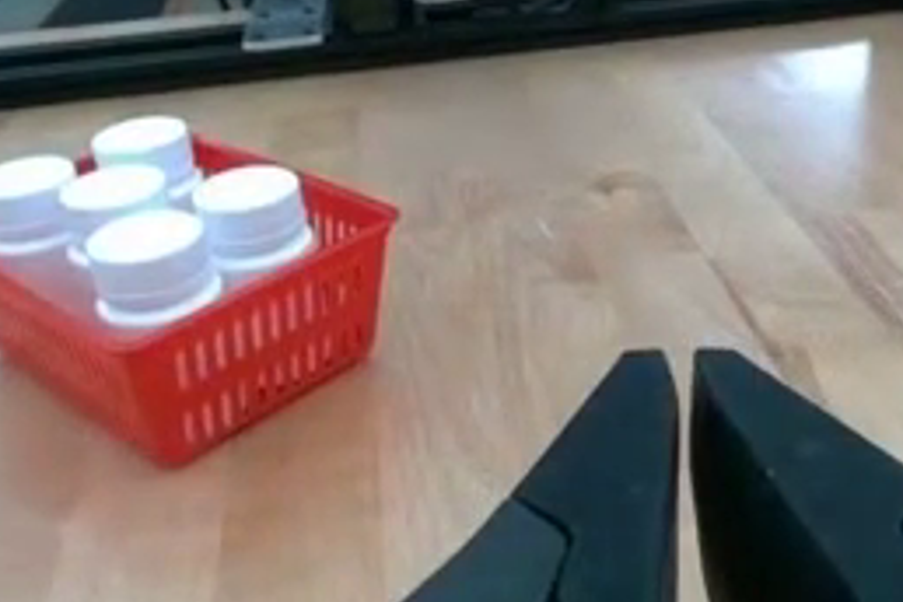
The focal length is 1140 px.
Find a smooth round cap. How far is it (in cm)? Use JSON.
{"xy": [148, 246], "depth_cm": 35.7}
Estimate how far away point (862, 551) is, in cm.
6.7
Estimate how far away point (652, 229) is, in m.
0.503
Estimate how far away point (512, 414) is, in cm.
38.6
